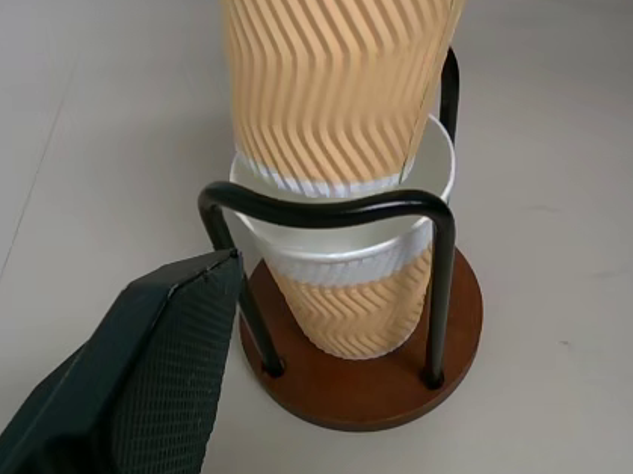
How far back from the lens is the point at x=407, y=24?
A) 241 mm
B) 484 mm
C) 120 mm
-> C) 120 mm
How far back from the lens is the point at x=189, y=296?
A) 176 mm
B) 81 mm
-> B) 81 mm
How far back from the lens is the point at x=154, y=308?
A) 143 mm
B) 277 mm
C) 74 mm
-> C) 74 mm
